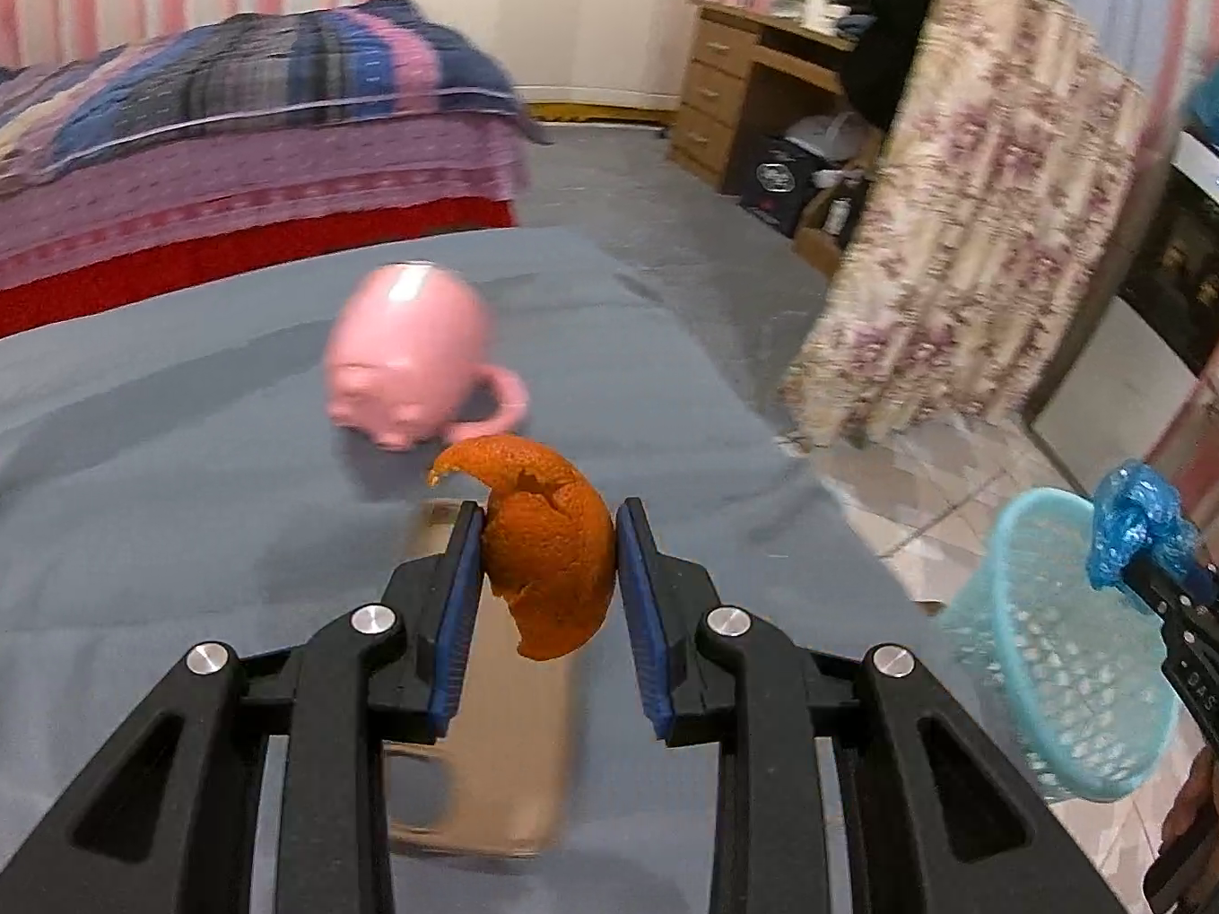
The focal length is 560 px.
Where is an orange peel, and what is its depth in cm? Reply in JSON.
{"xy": [546, 521], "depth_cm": 10.5}
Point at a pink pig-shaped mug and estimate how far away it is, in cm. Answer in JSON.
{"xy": [406, 351], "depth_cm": 24.9}
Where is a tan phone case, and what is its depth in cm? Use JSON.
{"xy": [501, 760], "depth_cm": 16.9}
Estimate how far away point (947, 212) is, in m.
0.635
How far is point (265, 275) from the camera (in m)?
0.366
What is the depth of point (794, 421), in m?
1.072
